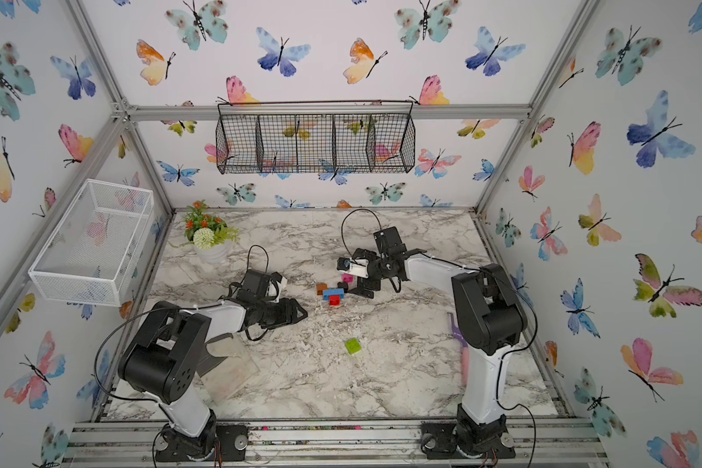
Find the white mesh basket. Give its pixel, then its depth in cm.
(98, 238), 88.8 cm
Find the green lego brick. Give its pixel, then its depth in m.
(353, 346), 0.892 m
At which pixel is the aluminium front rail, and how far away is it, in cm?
(559, 441), 76.6 cm
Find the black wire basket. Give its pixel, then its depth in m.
(269, 136), 0.999 m
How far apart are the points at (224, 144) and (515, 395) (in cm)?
106.2
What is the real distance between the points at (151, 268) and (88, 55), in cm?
63.8
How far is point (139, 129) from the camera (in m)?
1.01
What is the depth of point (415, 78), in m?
0.91
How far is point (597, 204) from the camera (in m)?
0.76
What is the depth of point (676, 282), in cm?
59.2
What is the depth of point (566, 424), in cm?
79.0
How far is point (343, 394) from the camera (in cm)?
82.7
